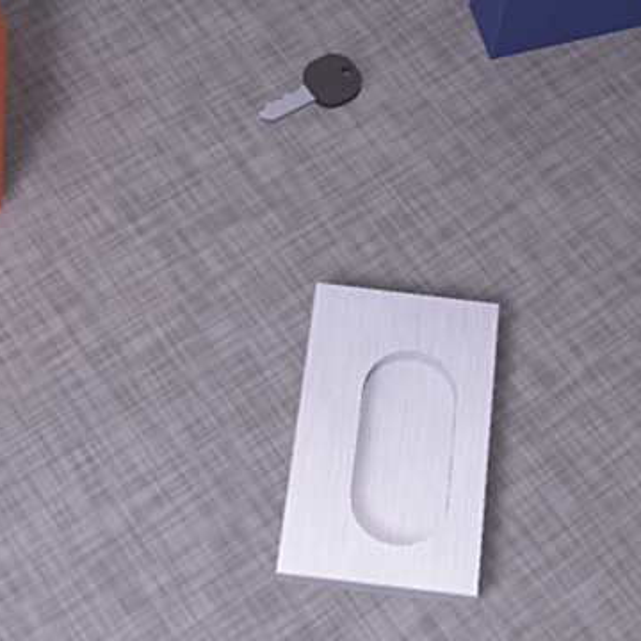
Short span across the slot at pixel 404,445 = 2.9 cm
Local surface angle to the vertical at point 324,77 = 90 deg
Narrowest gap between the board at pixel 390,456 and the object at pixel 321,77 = 6.5 cm
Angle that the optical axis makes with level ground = 66 deg
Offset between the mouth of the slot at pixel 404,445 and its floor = 0.8 cm
